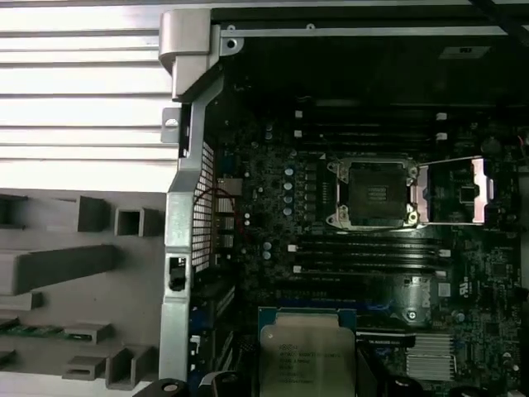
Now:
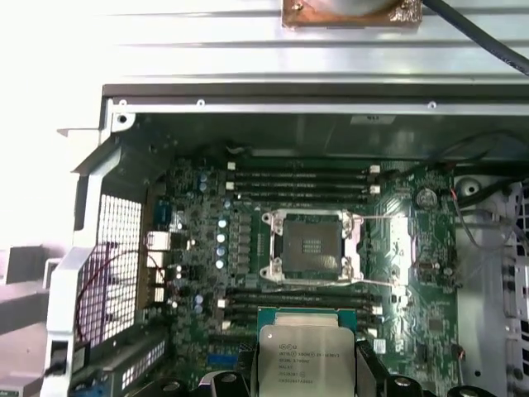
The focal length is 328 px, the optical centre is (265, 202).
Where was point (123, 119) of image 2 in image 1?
[231, 44]
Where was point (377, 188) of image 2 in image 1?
[444, 134]
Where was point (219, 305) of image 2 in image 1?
[289, 250]
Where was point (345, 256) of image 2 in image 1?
[410, 203]
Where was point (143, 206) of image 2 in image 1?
[215, 152]
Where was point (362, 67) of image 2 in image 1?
hidden
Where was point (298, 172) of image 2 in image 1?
[363, 121]
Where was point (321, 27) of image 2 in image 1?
out of view
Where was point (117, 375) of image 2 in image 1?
[215, 303]
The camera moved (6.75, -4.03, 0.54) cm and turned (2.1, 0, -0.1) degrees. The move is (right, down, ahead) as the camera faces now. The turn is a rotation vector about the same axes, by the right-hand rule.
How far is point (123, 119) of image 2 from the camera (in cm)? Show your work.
In image 1: (231, 44)
Lens distortion: small
Corrected for the turn = (231, 44) rotated by (-2.1, 0, 0.1) degrees = (232, 59)
Parallax in x = 232 - 123 = 109 px
Pixels from centre = 232 - 265 = -33 px
Depth = (focal length * move right - pixels from centre * move ahead) / parallax = (328 * 6.75 - (-33) * 0.54) / 109 = (2214 - (-17.82)) / 109 = 2231.82 / 109 = 20.5 cm
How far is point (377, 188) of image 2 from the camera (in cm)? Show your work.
In image 1: (444, 134)
Lens distortion: small
Corrected for the turn = (444, 134) rotated by (-2.1, 0, 0.1) degrees = (443, 147)
Parallax in x = 443 - 377 = 66 px
Pixels from centre = 443 - 265 = 178 px
Depth = (focal length * move right - pixels from centre * move ahead) / parallax = (328 * 6.75 - 178 * 0.54) / 66 = (2214 - 96.12) / 66 = 2117.88 / 66 = 32.1 cm
